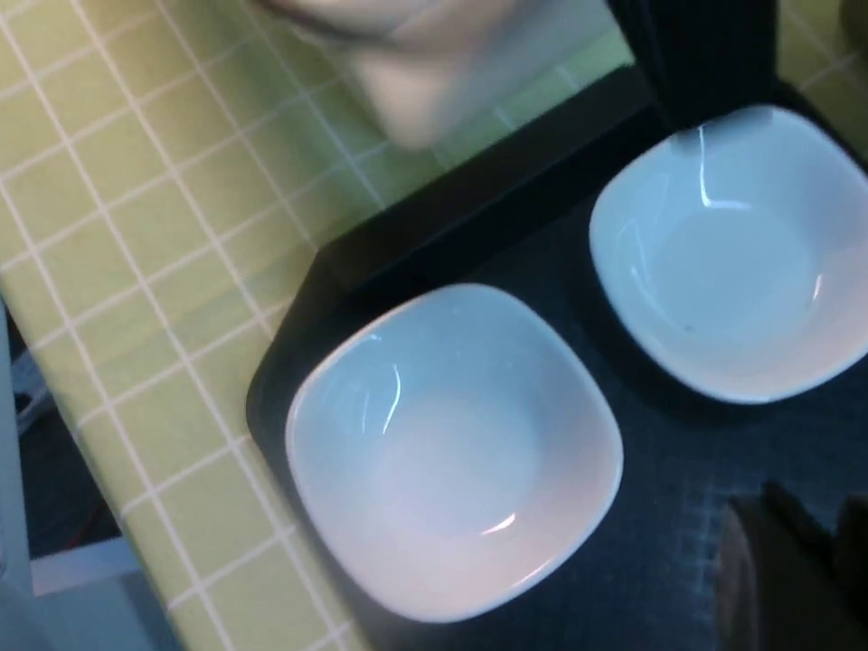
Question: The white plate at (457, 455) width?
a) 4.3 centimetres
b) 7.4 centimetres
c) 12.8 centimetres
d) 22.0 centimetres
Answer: c

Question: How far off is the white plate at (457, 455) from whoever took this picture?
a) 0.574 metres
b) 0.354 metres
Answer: b

